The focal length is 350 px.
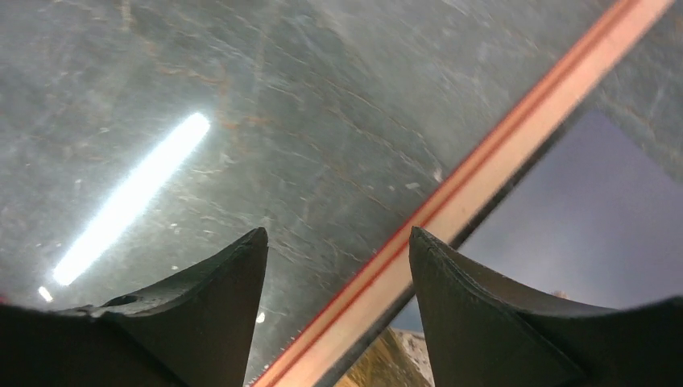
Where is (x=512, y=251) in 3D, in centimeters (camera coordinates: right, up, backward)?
(10.7, -3.5, -21.5)

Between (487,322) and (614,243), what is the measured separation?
0.704 feet

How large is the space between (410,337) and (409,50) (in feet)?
0.567

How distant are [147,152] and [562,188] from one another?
0.252 m

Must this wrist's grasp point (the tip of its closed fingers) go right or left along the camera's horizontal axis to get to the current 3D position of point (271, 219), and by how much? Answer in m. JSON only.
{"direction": "left", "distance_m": 0.039}

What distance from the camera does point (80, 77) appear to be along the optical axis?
0.195m

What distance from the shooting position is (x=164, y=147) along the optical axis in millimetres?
199

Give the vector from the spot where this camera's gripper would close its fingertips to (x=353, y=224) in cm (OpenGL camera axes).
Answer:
(0.9, -0.1, -6.0)

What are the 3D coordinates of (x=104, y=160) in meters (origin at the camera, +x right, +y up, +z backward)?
(-0.134, 0.020, -0.196)

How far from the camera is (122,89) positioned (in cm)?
19.7

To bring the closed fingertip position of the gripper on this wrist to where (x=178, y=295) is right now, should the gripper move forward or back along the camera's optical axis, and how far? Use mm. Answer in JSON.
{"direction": "back", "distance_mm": 72}

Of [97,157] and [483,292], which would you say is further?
[97,157]

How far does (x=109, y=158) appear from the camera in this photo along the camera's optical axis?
0.644 ft

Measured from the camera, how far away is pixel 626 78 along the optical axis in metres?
0.229

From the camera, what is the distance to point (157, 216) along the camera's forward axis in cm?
19.8

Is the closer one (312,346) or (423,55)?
(312,346)

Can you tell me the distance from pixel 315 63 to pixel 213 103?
0.065 m

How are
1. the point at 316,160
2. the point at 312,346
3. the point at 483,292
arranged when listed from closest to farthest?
the point at 483,292 < the point at 312,346 < the point at 316,160

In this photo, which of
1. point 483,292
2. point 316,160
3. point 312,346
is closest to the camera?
point 483,292

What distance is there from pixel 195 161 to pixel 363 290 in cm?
12.1

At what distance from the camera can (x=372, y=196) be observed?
21.1 centimetres

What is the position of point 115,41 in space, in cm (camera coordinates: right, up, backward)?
(-12.9, 8.8, -19.8)

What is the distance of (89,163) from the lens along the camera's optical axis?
0.195 m

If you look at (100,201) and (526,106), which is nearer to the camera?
(100,201)

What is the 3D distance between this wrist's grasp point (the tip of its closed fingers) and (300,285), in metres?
0.070

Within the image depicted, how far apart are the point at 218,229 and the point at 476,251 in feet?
0.506

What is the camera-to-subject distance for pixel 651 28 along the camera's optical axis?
23.1cm
